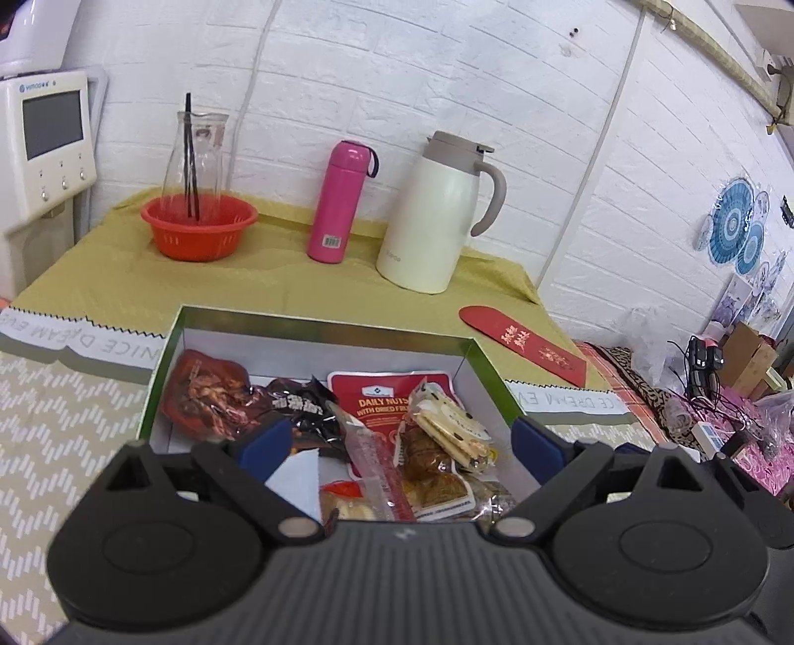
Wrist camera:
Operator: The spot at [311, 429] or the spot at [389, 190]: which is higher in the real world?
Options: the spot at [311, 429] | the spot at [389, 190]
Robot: the spot at [389, 190]
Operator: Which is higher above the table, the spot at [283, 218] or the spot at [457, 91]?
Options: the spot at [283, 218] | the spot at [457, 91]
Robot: the spot at [457, 91]
